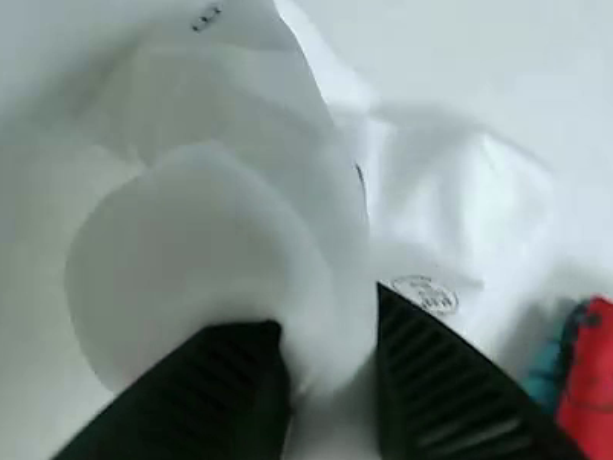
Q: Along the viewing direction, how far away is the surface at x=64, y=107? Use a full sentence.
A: From where the picture was taken, the surface at x=64, y=107 is about 0.326 metres away.
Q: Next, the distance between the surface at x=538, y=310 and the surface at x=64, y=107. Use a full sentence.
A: As the crow flies, the surface at x=538, y=310 to the surface at x=64, y=107 is 0.249 metres.
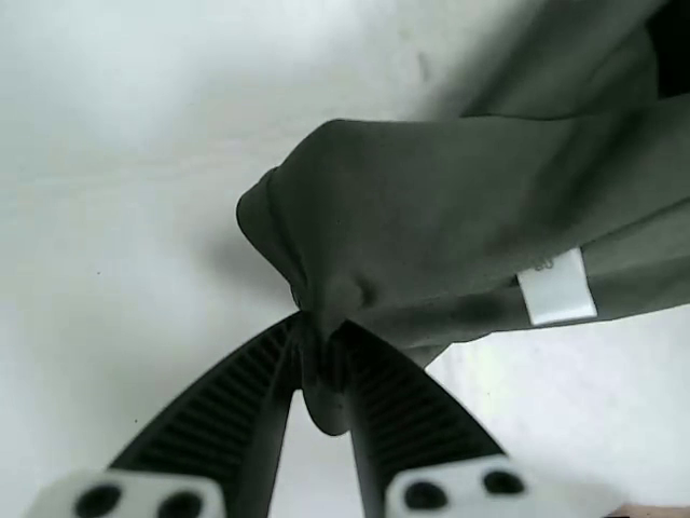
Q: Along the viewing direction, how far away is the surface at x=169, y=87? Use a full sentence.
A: From where the picture was taken, the surface at x=169, y=87 is about 0.193 metres away.
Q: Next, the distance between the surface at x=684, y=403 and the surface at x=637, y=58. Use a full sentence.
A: As the crow flies, the surface at x=684, y=403 to the surface at x=637, y=58 is 0.150 metres.
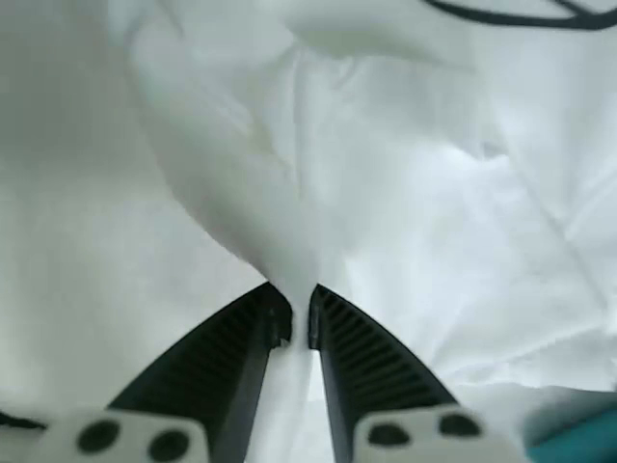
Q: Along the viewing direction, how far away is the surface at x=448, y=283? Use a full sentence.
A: From where the picture was taken, the surface at x=448, y=283 is about 0.157 metres away.
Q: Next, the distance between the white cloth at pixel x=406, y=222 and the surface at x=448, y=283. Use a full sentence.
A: As the crow flies, the white cloth at pixel x=406, y=222 to the surface at x=448, y=283 is 0.030 metres.
